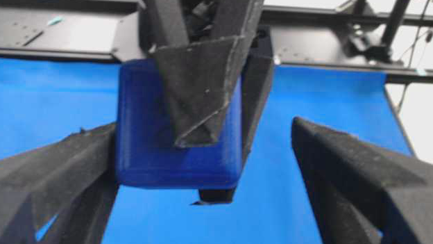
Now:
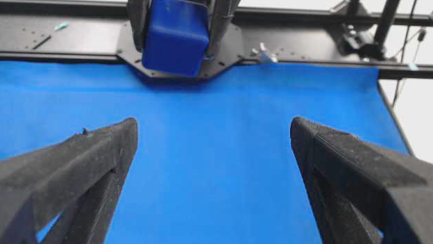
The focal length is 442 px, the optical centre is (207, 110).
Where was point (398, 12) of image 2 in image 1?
[408, 12]
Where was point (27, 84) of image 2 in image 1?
[17, 83]
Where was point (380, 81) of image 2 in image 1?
[386, 86]
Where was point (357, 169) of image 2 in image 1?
on the gripper
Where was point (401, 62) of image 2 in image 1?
[409, 67]
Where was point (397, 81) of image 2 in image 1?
[405, 86]
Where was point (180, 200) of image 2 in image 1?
[176, 212]
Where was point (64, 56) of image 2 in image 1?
[56, 54]
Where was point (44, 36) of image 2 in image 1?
[36, 32]
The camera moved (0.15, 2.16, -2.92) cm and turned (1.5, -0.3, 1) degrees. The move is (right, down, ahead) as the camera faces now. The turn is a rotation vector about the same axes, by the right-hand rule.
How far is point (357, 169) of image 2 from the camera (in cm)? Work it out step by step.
In image 1: it moves with the camera, so can't triangulate
Estimated depth ≈ 10.6 cm
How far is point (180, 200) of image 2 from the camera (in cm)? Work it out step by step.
In image 1: (176, 212)
Lens distortion: small
Corrected for the turn = (176, 212) rotated by (-1.5, 0.3, -1) degrees = (180, 225)
Disparity in y = 225 − 200 = 25 px
Pixels from centre = 225 − 110 = 115 px
Depth = (focal length × move down − pixels from centre × move ahead) ÷ disparity = (442 × 2.16 − 115 × (-2.92)) ÷ 25 = (954.72 − (-335.8)) ÷ 25 = 1290.52 ÷ 25 = 51.6 cm
